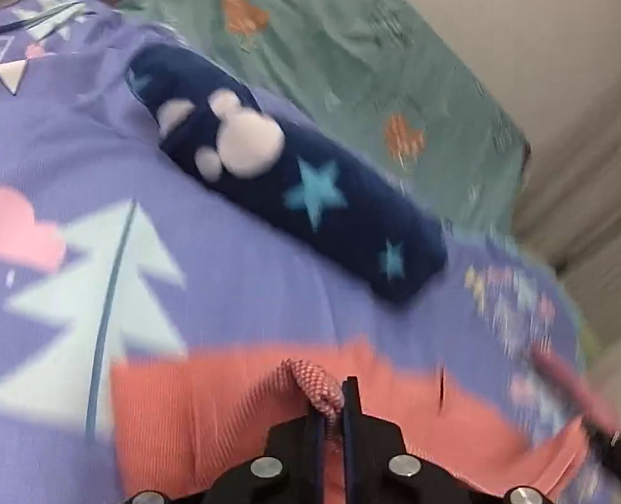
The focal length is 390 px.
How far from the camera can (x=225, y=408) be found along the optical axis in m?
0.168

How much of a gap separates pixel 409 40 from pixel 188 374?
3.616 feet

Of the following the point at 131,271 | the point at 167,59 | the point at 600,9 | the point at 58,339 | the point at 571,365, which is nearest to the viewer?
the point at 58,339

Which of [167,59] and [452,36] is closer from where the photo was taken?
[167,59]

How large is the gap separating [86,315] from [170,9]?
2.690 feet

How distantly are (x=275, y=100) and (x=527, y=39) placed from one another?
1.158m

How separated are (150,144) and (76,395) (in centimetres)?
27.9

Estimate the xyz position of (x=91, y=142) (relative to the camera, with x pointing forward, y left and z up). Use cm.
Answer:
(26.7, 17.4, 9.0)

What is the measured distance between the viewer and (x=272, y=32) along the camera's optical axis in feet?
2.760

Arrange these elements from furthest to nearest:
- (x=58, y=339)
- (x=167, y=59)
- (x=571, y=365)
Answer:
(x=571, y=365), (x=167, y=59), (x=58, y=339)

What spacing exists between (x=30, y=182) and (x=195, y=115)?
0.177 metres

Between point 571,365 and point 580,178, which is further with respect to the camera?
point 580,178

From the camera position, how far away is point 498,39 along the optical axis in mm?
1164

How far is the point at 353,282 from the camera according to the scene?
1.196 feet

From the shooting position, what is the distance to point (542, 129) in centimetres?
148.4

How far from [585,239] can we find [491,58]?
800mm

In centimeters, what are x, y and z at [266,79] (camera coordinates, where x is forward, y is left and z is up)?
(87.3, 10.9, 41.4)

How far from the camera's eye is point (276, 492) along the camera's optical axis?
7.0 cm

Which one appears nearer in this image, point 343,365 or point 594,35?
point 343,365

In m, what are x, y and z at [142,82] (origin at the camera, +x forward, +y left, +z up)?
(0.332, 0.164, 0.167)

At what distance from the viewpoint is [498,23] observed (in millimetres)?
1116

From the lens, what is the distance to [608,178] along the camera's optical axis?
4.089ft

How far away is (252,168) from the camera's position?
1.135 ft
